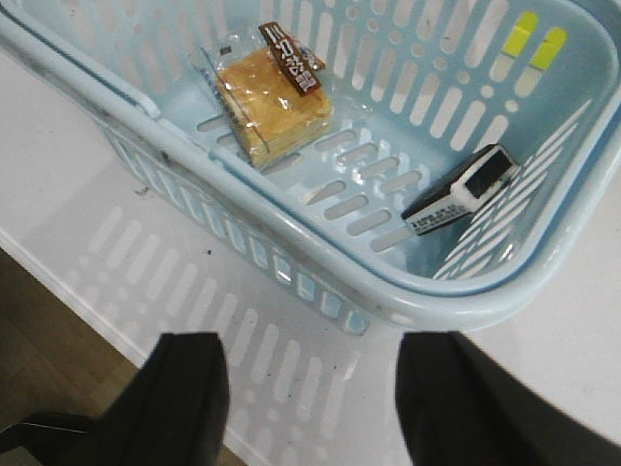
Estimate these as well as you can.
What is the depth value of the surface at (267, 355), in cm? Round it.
Its depth is about 37 centimetres.
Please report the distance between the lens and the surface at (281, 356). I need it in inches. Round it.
The camera is 15 inches from the surface at (281, 356).
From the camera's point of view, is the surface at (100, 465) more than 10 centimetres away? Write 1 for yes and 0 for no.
0
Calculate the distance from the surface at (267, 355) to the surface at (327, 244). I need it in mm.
I'd say 190 millimetres.
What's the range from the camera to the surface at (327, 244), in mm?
It's about 207 millimetres away.
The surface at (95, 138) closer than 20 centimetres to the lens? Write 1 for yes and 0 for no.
0
